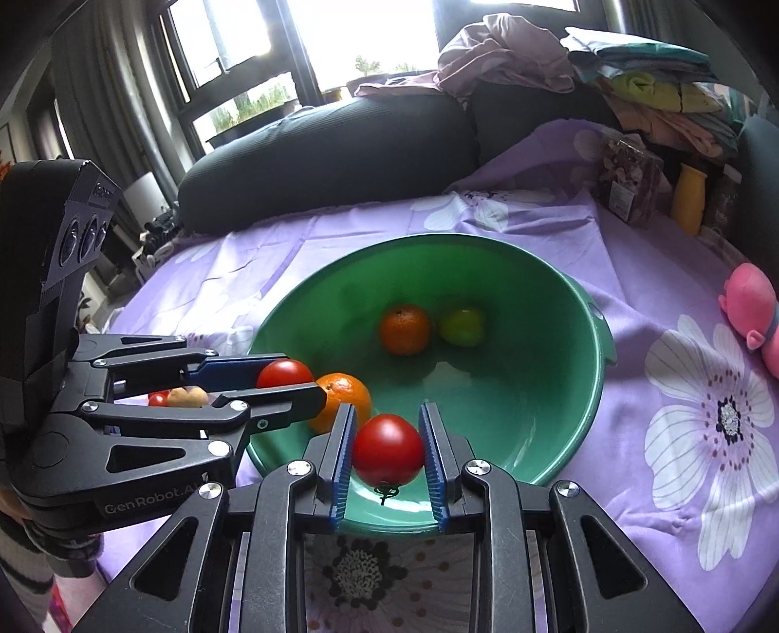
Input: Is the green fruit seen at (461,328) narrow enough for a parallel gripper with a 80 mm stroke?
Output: yes
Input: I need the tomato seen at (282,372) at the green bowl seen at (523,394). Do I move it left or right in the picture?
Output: right
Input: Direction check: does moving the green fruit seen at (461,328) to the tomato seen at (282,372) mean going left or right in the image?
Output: left
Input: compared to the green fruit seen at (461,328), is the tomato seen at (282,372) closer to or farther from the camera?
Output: closer
